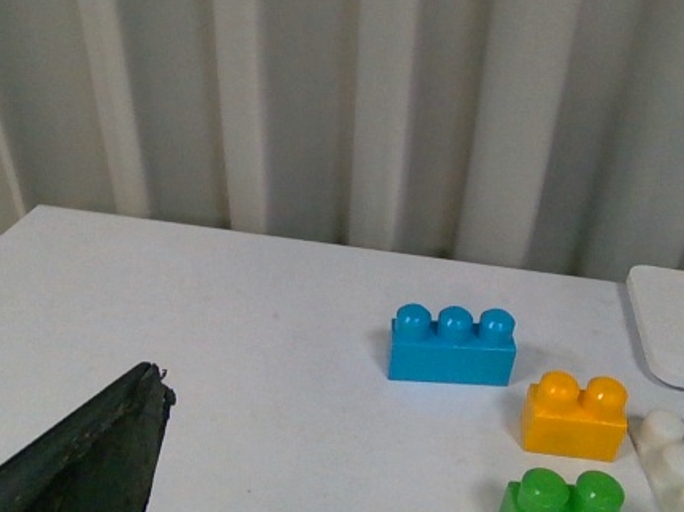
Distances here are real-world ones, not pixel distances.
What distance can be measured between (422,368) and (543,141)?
0.276 metres

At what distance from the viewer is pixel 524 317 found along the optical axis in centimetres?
59.4

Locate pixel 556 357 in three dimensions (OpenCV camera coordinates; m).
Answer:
(0.187, 0.088, 0.543)

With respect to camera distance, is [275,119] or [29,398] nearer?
[29,398]

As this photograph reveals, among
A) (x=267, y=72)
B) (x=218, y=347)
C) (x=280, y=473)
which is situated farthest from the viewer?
(x=267, y=72)

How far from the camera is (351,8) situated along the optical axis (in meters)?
0.623

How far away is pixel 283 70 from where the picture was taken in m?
0.656

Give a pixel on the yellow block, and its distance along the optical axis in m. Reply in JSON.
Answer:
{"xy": [576, 414], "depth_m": 0.427}

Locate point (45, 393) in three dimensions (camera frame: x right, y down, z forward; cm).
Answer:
(-22.7, 10.6, 48.8)

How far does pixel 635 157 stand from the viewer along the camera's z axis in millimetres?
634

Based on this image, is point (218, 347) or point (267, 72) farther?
point (267, 72)

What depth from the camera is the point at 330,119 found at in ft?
2.265

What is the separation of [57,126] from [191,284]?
0.970 feet

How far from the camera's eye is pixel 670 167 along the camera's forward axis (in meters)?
0.621

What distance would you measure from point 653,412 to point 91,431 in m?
0.466

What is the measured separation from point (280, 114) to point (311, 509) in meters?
0.419

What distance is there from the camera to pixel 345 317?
0.581 m

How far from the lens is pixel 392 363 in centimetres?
49.8
